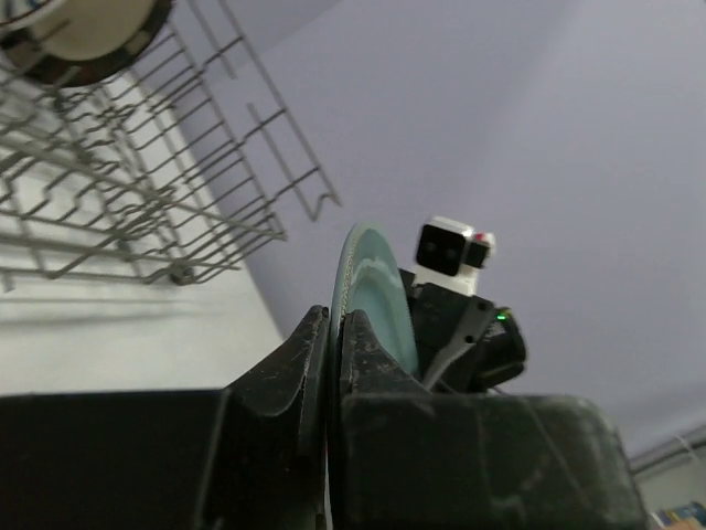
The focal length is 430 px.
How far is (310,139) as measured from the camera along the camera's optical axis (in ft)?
2.88

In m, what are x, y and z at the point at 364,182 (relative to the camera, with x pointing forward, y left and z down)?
(0.848, -0.017, -0.173)

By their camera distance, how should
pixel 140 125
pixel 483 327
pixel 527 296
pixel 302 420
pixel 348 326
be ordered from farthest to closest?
pixel 527 296
pixel 140 125
pixel 483 327
pixel 348 326
pixel 302 420

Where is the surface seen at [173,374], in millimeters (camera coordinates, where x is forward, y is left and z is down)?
(472, 201, 114)

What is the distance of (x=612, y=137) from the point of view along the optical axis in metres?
0.75

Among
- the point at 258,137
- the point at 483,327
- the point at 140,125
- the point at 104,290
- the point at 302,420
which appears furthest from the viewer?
the point at 258,137

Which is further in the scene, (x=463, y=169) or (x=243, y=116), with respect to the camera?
(x=243, y=116)

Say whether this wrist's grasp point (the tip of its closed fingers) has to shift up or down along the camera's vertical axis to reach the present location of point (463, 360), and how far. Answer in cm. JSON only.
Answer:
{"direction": "down", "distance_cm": 5.3}

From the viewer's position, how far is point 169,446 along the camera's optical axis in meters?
0.03

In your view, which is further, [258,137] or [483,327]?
[258,137]

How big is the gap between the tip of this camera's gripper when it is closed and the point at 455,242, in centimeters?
23.4

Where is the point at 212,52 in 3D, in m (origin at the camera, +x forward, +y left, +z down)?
(0.834, 0.280, -0.426)

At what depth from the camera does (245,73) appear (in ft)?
2.99

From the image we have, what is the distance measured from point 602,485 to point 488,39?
0.93m

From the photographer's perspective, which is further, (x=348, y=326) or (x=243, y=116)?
(x=243, y=116)

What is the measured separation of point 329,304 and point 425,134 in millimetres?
378

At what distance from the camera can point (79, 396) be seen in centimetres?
3.5

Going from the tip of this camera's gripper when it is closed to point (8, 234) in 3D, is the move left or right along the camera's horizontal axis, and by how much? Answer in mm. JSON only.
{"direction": "left", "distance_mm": 282}

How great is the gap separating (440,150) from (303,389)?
2.602ft

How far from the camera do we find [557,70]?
780 millimetres

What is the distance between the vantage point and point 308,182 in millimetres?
872

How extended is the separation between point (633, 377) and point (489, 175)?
1.404 feet

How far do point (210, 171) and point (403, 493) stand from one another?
960 mm

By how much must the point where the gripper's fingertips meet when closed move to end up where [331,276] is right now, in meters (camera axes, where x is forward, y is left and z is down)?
(0.709, 0.043, -0.005)

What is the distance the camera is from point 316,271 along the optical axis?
86.3cm

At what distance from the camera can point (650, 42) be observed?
0.75 m

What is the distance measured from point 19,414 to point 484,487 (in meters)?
0.04
